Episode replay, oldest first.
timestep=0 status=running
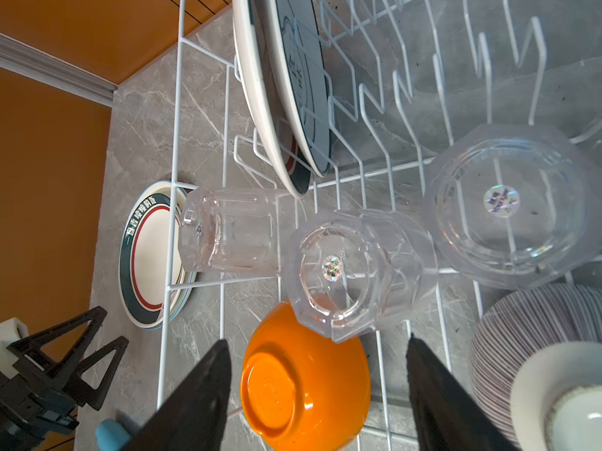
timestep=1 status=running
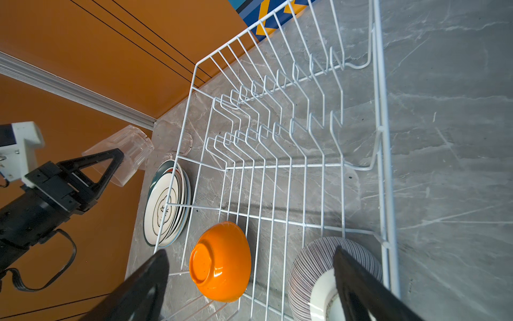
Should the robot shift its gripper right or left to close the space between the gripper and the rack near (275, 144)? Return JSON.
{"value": "right"}
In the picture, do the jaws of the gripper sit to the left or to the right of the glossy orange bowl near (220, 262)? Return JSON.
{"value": "right"}
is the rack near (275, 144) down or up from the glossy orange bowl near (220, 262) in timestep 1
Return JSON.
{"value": "up"}
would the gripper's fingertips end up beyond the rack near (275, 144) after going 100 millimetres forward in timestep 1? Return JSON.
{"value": false}
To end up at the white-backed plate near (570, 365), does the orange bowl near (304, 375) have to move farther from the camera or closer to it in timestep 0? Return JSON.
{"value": "closer"}
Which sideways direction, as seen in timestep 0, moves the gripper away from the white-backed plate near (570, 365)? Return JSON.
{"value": "left"}
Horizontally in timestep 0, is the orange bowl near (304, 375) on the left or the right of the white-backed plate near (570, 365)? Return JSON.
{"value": "left"}
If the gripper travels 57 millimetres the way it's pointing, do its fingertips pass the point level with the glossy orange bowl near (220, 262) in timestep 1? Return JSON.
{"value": false}
